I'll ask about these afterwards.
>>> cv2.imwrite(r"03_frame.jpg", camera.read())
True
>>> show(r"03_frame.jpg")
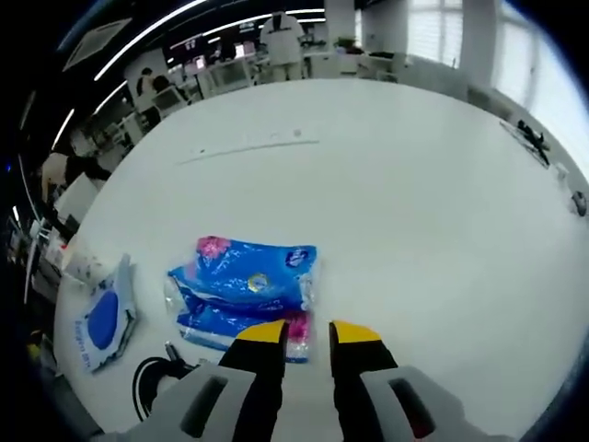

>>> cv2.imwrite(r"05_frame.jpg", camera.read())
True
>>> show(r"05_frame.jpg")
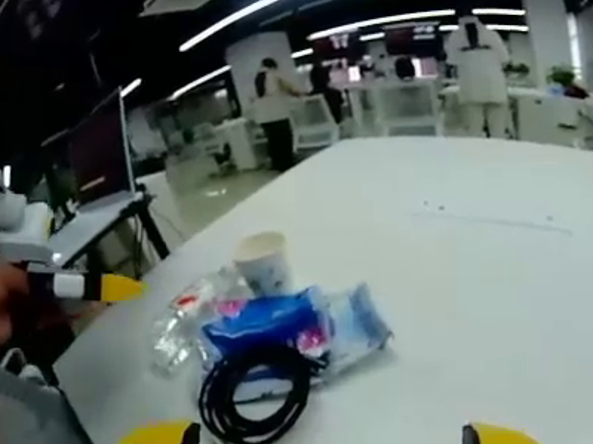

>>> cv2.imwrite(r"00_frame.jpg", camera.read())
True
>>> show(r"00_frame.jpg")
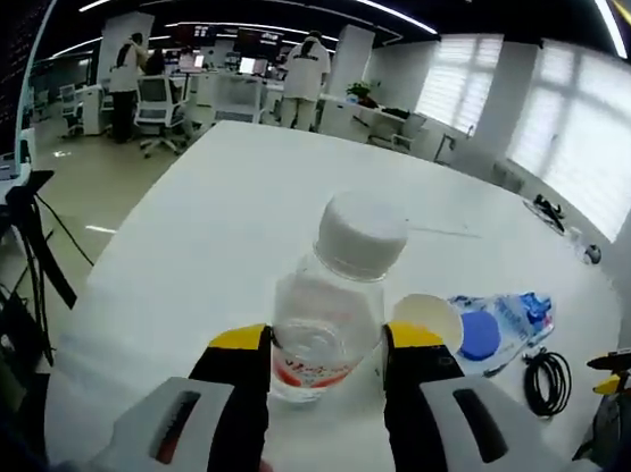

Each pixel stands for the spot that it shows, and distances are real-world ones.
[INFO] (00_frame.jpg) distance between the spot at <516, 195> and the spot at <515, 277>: 132.8 cm
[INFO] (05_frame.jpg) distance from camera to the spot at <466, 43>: 206.3 cm
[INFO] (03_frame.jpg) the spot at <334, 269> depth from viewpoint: 18.3 cm
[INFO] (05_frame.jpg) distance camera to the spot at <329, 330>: 30.3 cm
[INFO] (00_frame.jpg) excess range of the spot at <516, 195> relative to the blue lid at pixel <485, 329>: 98.4 cm
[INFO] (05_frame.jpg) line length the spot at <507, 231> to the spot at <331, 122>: 251.4 cm
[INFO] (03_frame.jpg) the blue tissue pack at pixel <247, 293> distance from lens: 15.1 cm
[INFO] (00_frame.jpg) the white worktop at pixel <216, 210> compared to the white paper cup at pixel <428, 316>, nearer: the white paper cup
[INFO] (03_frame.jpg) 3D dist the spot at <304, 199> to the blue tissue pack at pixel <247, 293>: 13.5 cm
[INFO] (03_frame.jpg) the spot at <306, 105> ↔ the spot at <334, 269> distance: 46.0 cm
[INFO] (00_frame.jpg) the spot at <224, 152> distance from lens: 55.9 cm
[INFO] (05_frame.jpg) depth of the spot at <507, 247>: 37.6 cm
